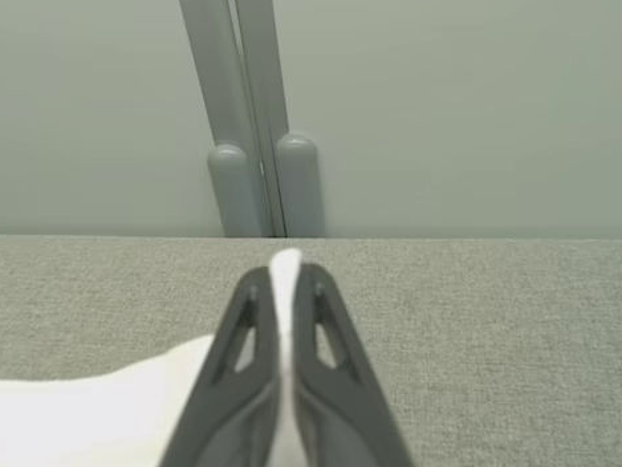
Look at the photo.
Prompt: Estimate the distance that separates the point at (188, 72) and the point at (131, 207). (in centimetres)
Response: 16.7 centimeters

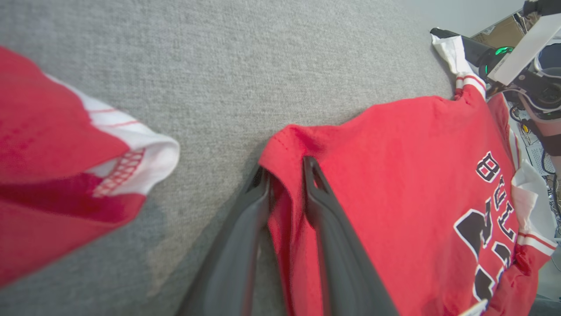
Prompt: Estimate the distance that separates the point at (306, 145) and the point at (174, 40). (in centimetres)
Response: 7.4 centimeters

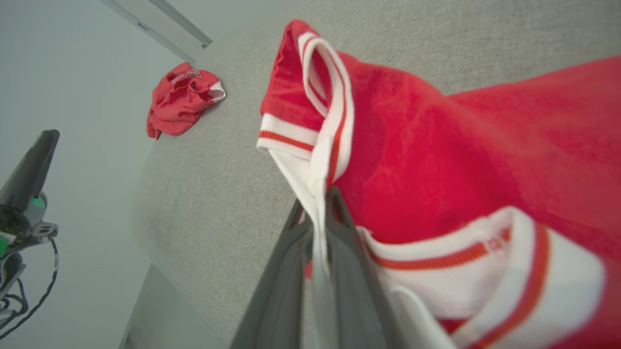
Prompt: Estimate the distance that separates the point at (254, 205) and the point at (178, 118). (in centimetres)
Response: 24.7 centimeters

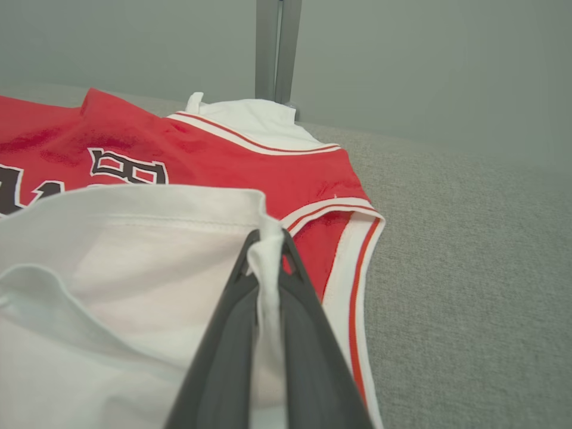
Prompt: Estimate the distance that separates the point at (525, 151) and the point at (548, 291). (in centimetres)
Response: 49.5 centimeters

